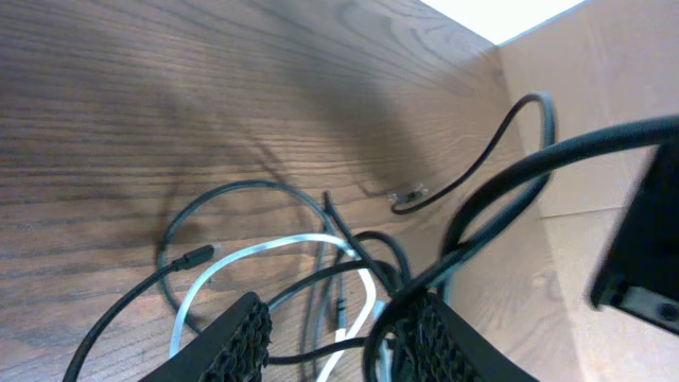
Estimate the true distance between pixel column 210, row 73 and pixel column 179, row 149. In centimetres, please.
Approx. 6.9 cm
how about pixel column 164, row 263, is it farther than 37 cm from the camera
No
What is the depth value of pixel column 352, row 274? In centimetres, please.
Approx. 32.2 cm
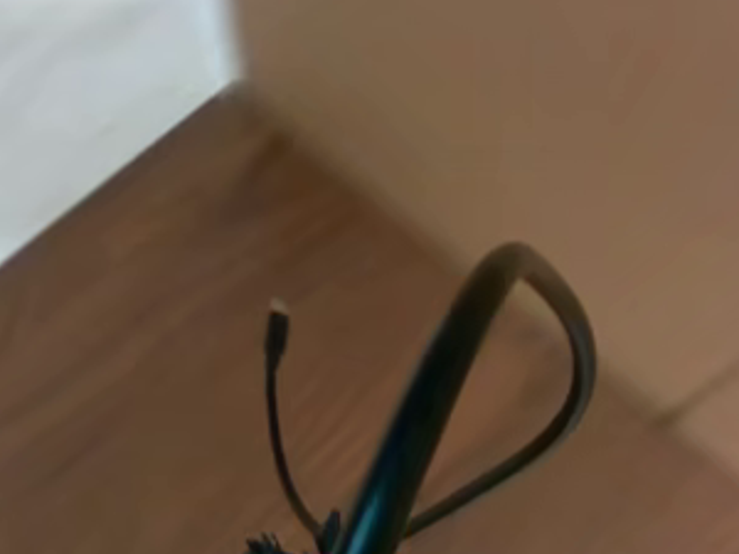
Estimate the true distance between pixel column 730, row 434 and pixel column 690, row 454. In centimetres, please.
Approx. 3.5 cm
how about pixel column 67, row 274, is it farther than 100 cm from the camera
No
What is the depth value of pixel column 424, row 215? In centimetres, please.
Approx. 58.7 cm
